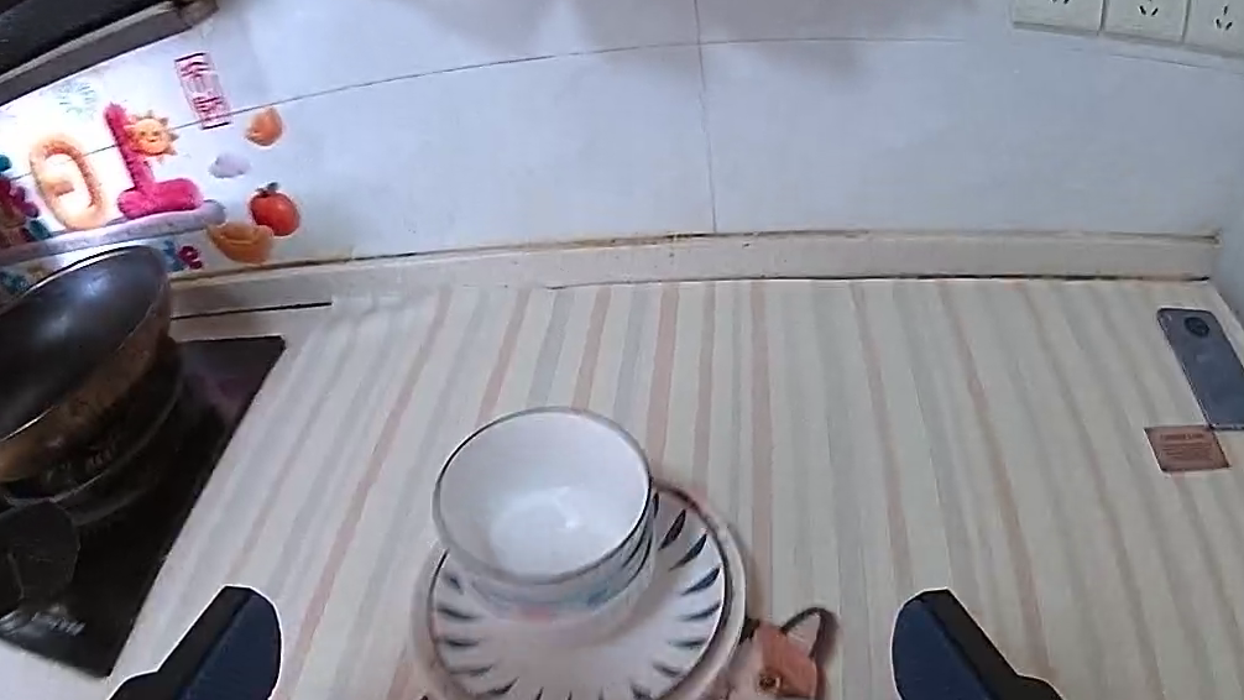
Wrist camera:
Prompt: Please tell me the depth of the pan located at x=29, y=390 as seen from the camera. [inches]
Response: 25.3 in

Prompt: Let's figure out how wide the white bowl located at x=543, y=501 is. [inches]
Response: 4.5 in

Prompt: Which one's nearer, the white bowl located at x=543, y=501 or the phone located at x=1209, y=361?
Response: the white bowl

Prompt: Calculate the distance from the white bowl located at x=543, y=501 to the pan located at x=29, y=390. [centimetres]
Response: 59.3 cm

